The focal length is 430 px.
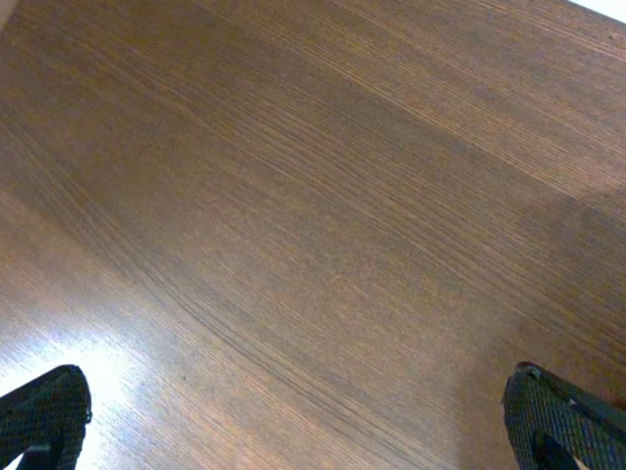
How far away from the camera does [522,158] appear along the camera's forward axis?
14.36 inches

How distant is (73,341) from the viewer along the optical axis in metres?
0.424

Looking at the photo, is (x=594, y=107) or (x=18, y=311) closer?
(x=594, y=107)

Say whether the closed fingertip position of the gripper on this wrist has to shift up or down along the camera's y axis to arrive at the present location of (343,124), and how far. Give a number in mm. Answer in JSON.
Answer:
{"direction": "up", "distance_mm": 137}

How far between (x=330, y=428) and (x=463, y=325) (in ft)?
0.478

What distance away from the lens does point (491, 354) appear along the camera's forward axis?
0.354 metres

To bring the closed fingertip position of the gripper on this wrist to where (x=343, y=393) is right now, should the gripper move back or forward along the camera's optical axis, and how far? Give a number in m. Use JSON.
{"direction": "forward", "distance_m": 0.276}

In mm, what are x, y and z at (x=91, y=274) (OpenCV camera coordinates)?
(-227, 41, 427)

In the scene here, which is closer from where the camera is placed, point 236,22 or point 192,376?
point 192,376

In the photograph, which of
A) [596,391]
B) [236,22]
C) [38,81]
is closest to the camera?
[596,391]

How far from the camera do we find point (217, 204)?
41.1cm

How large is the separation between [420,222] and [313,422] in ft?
0.655

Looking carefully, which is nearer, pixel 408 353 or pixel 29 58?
pixel 408 353

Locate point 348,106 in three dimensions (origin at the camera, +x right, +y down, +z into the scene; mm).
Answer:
(33, -120, 397)

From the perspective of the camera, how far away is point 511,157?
14.42 inches

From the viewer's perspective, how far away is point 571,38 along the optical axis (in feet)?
1.204

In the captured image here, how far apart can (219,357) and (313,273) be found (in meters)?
0.119

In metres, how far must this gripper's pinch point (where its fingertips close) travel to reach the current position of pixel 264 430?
0.321

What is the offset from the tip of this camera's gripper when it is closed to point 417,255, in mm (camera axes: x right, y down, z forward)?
(95, -16, 277)

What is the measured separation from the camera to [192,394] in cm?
39.5

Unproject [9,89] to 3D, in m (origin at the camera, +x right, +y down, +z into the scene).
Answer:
(-0.347, -0.166, 0.470)

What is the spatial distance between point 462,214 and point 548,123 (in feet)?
0.346

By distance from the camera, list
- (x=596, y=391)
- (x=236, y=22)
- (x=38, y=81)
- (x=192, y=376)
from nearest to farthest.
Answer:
(x=596, y=391), (x=192, y=376), (x=236, y=22), (x=38, y=81)

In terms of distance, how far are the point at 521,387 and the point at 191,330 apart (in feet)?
1.166

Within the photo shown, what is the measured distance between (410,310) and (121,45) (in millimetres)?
405

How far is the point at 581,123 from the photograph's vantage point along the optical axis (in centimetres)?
35.9

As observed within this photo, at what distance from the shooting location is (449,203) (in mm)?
372
